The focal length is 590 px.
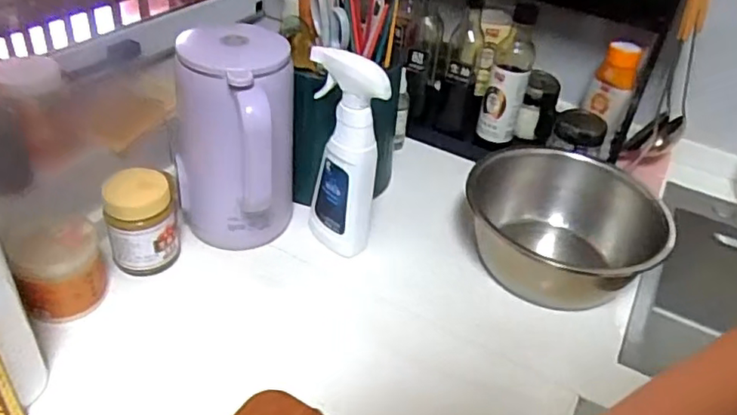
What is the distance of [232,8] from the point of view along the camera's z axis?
101.9cm

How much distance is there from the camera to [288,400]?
22.41 inches

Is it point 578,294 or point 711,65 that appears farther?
point 711,65

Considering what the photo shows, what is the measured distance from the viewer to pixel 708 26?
887 millimetres

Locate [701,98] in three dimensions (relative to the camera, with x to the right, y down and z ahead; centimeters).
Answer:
(55.1, -18.0, 96.8)

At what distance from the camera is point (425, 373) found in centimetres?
65.5

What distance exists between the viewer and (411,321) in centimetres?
71.5

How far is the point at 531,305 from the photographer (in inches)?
29.31

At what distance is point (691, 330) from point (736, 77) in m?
0.42

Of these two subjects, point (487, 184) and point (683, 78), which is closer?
point (487, 184)

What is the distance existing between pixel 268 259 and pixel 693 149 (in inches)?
29.35

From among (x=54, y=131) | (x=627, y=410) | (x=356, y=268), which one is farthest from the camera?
(x=356, y=268)

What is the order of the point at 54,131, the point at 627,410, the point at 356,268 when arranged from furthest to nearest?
1. the point at 356,268
2. the point at 54,131
3. the point at 627,410

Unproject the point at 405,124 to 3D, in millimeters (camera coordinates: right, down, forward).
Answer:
(62, -140, 999)

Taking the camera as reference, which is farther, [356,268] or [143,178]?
[356,268]

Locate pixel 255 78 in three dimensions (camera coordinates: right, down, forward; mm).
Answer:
(-119, -136, 624)

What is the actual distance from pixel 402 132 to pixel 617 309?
44.6cm

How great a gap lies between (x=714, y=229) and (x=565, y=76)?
14.22 inches

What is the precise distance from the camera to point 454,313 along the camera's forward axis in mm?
728

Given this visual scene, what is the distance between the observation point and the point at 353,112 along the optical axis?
0.67 metres

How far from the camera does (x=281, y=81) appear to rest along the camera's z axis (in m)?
0.66

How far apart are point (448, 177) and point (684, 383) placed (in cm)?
68.6

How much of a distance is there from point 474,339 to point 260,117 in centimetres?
35.6
